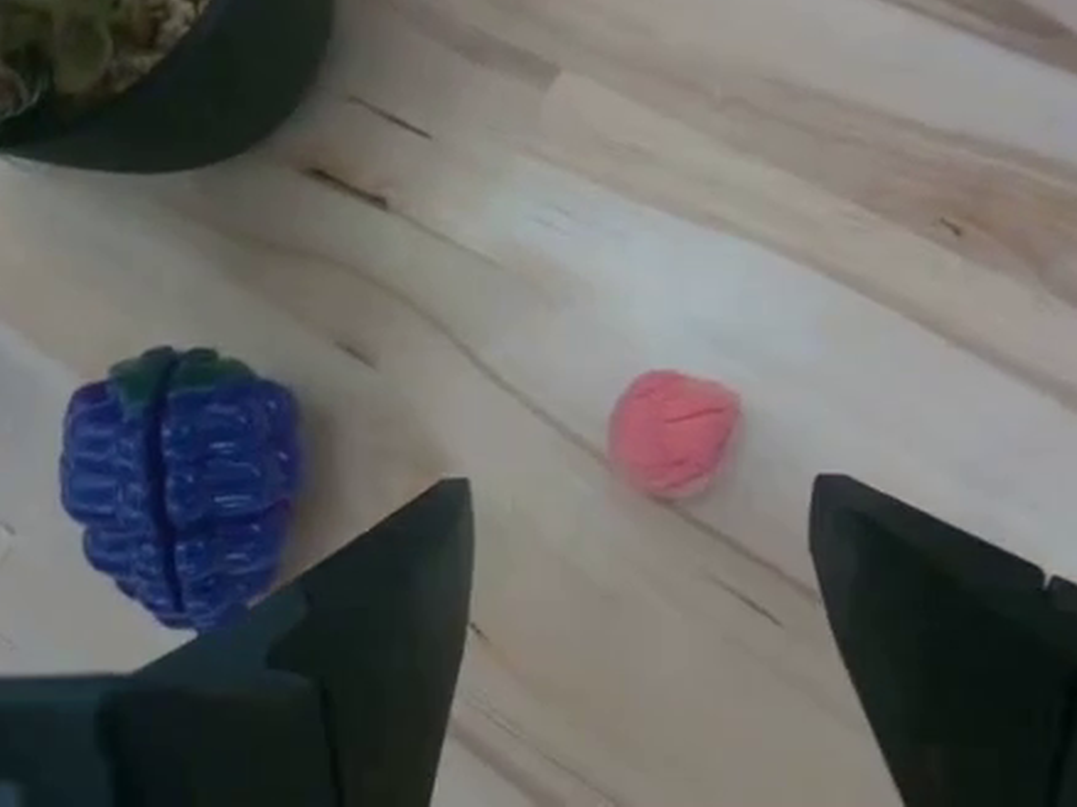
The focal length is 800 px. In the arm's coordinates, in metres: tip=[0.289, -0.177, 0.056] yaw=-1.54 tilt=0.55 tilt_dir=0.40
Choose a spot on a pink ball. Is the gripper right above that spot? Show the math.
Pink ball: at (677, 412)
Where the gripper would land: (684, 499)
Gap right in the image ≈ 0.000 m
Gap up in the image ≈ 0.018 m
Image right, in the arm's axes = (cos(yaw), sin(yaw)) = (cos(-1.54), sin(-1.54)) = (0.031, -1.000)
Image up, in the arm's axes = (-sin(yaw), cos(yaw)) = (1.000, 0.031)
Move = gap right · image right + gap up · image up = 0.000 · (0.031, -1.000) + 0.018 · (1.000, 0.031) = (0.018, 0.001) m
Goal = tip + move = (0.289, -0.177) + (0.018, 0.001) = (0.307, -0.176) m
Length of the move = √(0.018² + 0.001²) = 0.018 m
Lined up (within 0.02 m)? 0.018 < 0.02, so yes
